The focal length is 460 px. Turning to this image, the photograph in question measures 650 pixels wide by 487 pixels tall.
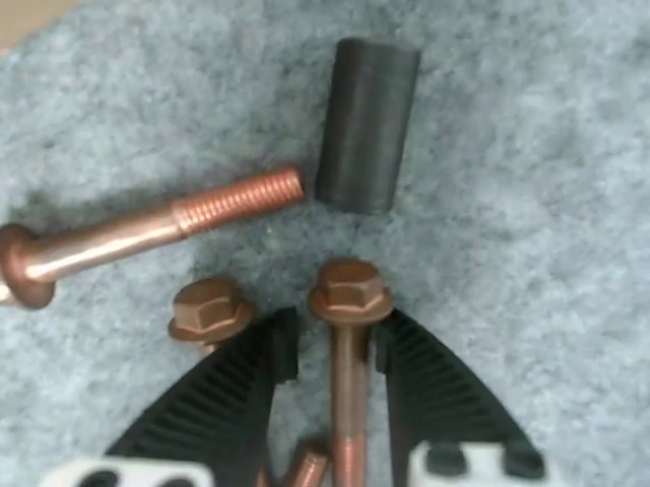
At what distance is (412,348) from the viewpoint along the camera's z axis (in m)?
0.104

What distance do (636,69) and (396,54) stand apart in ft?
0.205

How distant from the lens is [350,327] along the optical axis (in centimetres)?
11.1

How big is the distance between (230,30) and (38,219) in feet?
0.212

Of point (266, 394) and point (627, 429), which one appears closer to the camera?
point (266, 394)

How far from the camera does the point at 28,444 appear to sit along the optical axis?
0.425 ft

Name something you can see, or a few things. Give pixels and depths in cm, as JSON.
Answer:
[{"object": "black sleeve", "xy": [366, 124], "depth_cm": 9.4}, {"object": "copper bolt", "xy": [350, 304], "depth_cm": 10.5}]

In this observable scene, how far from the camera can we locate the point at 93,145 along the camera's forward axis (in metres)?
0.108

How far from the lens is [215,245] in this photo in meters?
0.116

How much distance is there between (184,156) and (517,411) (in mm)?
117

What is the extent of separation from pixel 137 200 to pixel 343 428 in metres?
0.079

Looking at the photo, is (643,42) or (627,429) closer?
(643,42)

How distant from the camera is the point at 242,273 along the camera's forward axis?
0.387ft

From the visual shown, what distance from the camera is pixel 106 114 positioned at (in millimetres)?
106

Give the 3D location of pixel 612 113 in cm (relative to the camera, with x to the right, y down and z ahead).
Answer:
(7.0, -3.1, 11.1)

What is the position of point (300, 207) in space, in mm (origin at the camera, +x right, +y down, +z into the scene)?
(-6, -9, 114)

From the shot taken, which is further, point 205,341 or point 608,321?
point 608,321

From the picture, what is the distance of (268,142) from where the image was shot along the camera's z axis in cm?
10.9
